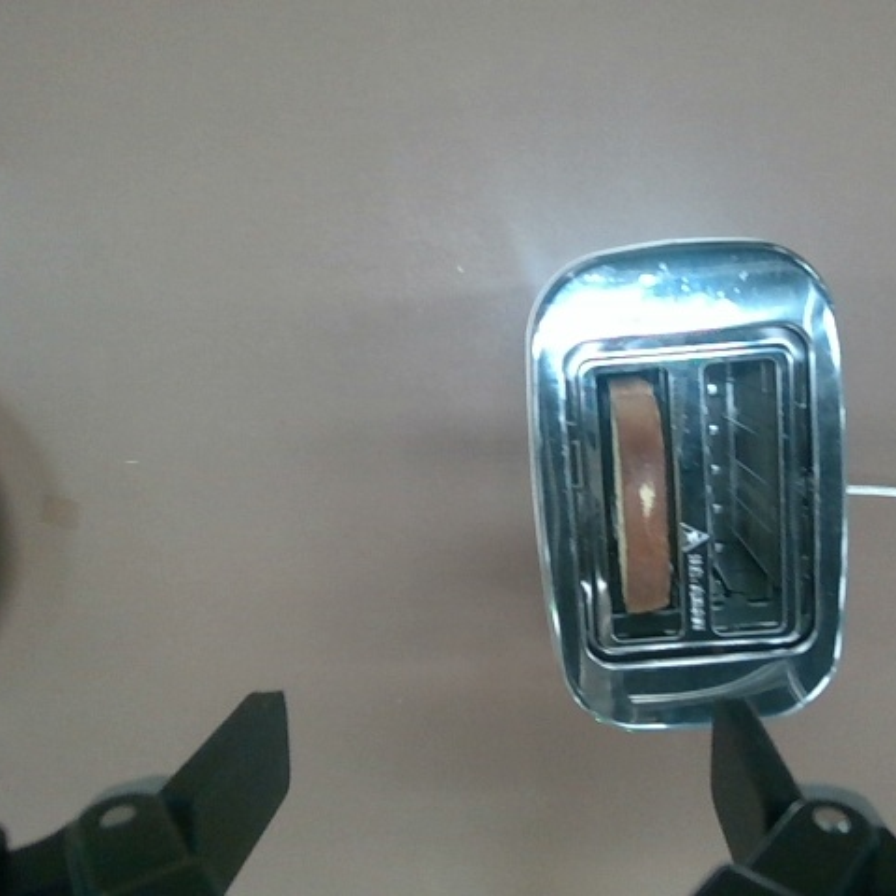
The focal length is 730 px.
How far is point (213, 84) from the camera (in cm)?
50.7
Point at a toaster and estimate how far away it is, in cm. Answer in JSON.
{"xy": [691, 280], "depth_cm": 34.3}
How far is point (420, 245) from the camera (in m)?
0.521
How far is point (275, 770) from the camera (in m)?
0.149
